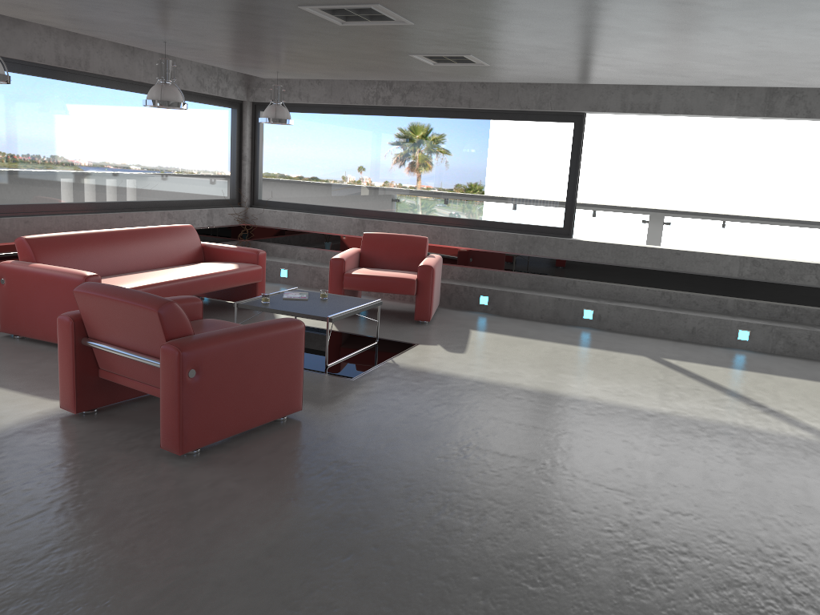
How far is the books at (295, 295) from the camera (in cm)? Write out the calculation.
Edges: (283, 294), (308, 295)
Physical size ≈ 23.8 cm
Apparent size = √((308 - 283)² + (295 - 294)²) = 25 px
Focal length ≈ 710 px
Depth = focal length · physical size / apparent size = 710 · 23.8 / 25 = 675.9 cm
